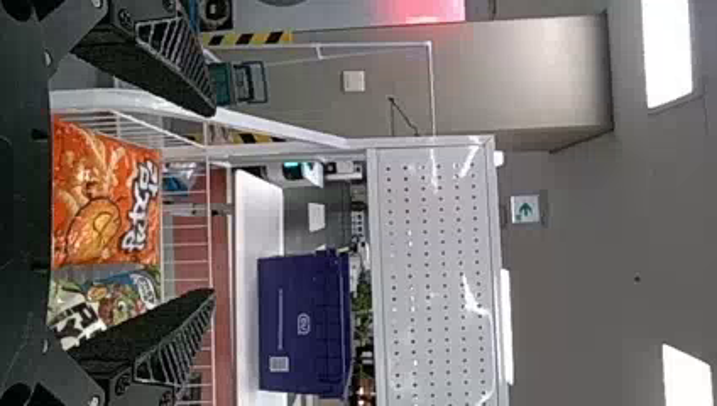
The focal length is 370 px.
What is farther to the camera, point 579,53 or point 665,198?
point 579,53

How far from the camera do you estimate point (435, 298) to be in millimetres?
531

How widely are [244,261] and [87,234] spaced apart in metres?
0.972

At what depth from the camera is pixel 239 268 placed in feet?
4.190

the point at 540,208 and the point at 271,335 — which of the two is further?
the point at 540,208

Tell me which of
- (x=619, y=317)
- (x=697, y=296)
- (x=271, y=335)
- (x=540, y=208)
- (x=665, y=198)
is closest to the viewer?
(x=271, y=335)

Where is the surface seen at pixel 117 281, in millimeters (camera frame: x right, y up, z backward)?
(-292, -97, -439)

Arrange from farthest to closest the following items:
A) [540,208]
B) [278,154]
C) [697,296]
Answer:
[540,208] → [697,296] → [278,154]

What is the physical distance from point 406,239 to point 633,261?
206.5 centimetres

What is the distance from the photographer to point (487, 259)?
0.534m

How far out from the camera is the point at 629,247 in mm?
2019

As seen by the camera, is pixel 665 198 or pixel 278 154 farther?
pixel 665 198

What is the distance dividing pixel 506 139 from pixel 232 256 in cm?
193.5

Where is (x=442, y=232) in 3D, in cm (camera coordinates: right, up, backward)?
(12.2, -4.6, -53.8)

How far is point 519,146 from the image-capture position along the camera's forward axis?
2699mm

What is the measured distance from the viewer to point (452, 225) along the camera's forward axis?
1.762 ft

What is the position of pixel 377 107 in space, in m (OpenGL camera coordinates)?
(0.117, 0.573, -2.232)

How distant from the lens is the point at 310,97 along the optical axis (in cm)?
227.1

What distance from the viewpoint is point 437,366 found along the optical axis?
1.717ft

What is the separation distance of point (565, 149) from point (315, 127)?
1.853m

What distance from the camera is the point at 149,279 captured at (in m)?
0.494

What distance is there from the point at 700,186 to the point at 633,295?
0.736 meters

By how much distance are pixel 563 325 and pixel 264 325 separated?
7.832 ft
